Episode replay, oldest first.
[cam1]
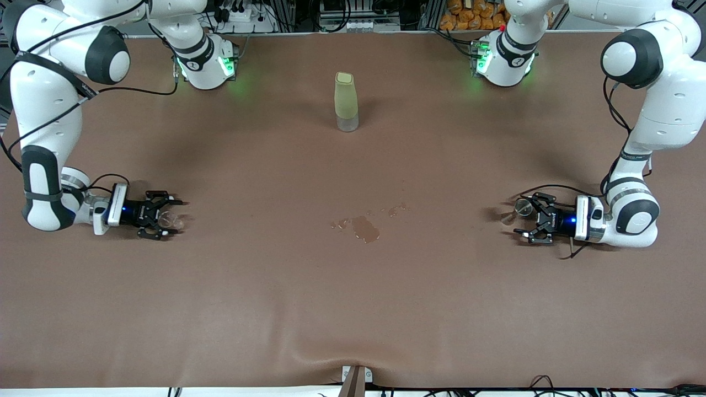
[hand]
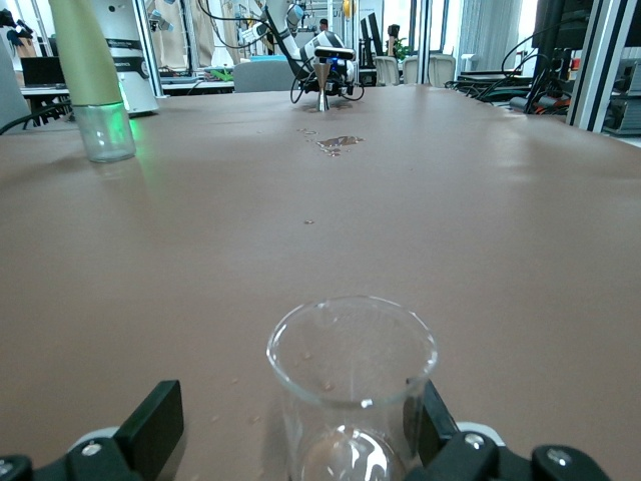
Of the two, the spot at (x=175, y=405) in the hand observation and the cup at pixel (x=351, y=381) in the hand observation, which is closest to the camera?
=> The spot at (x=175, y=405) in the hand observation is closer.
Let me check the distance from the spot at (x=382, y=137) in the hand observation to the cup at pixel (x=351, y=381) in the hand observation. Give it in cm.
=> It's about 57.1 cm.
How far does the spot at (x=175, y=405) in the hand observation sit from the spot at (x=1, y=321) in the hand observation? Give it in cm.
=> Roughly 17.1 cm.
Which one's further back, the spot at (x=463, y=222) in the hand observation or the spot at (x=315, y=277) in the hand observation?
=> The spot at (x=463, y=222) in the hand observation is the farther one.
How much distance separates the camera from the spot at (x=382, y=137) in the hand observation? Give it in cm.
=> I'd estimate 68.6 cm.
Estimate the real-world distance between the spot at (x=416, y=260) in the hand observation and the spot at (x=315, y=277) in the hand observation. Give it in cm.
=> roughly 7.6 cm
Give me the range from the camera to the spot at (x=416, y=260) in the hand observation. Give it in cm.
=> It's about 28.4 cm away.
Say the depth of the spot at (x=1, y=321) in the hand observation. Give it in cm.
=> I'd say 23.6 cm.
